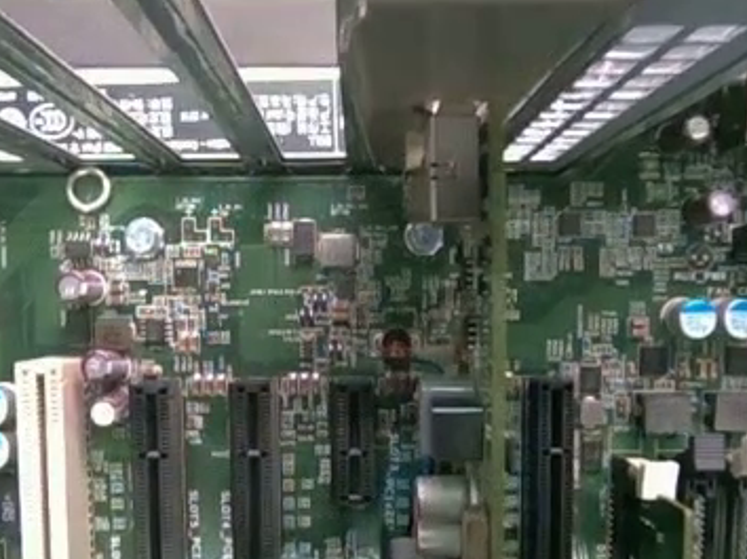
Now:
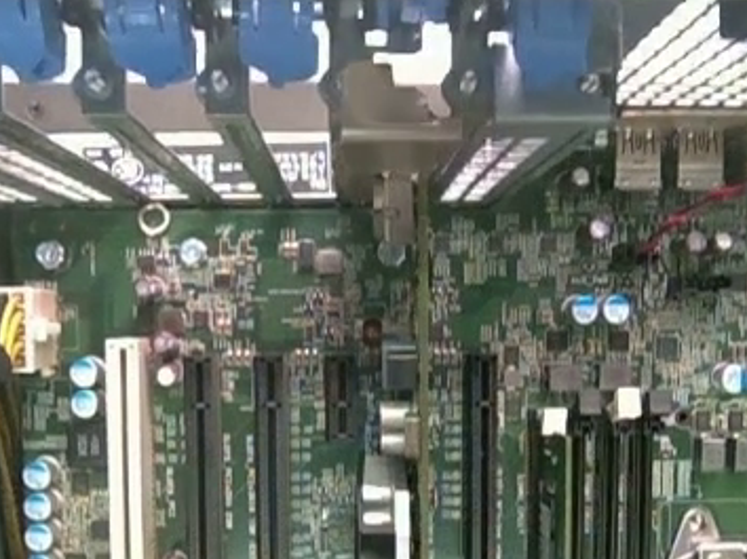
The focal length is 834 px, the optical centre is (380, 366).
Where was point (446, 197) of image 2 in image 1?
[509, 153]
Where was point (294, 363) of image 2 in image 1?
[286, 392]
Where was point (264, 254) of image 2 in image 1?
[245, 238]
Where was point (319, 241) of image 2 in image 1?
[322, 221]
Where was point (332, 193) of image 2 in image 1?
[340, 151]
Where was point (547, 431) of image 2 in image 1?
[648, 493]
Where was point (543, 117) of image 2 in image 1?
out of view
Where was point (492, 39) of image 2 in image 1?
out of view
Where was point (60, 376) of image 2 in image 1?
out of view
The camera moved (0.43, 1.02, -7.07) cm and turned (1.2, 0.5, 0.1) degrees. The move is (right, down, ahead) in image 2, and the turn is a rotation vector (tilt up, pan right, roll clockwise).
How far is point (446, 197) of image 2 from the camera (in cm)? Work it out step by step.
Match in image 1: (509, 153)
Lens distortion: small
With the camera's turn undone = (509, 153) rotated by (-1.2, -0.5, -0.1) degrees = (501, 172)
Parallax in x = 501 - 446 = 55 px
Pixels from centre = 501 - 380 = 121 px
Depth = (focal length * move right - pixels from centre * move ahead) / parallax = (834 * 0.43 - 121 * (-7.07)) / 55 = (358.62 - (-855.47)) / 55 = 1214.09 / 55 = 22.1 cm
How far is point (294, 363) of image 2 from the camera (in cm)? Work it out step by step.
Match in image 1: (286, 392)
Lens distortion: small
With the camera's turn undone = (286, 392) rotated by (-1.2, -0.5, -0.1) degrees = (279, 410)
Parallax in y = 410 - 363 = 47 px
Pixels from centre = 410 - 366 = 44 px
Depth = (focal length * move down - pixels from centre * move ahead) / parallax = (834 * 1.02 - 44 * (-7.07)) / 47 = (850.68 - (-311.08)) / 47 = 1161.76 / 47 = 24.7 cm
